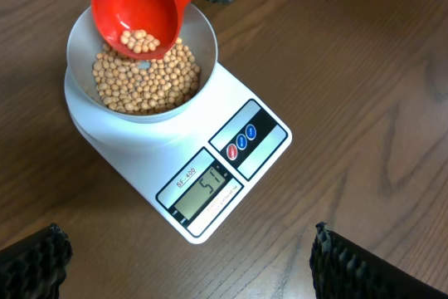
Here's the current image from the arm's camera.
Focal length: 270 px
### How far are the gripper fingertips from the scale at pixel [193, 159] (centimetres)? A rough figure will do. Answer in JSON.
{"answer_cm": 16}

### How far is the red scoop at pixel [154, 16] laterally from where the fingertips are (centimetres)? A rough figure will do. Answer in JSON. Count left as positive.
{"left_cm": 3}

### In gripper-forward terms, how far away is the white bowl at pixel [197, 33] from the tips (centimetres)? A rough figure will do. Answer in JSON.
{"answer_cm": 19}

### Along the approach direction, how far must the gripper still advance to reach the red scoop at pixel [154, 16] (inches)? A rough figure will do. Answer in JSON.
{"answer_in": 6}

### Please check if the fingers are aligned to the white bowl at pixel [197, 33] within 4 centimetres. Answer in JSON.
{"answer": false}

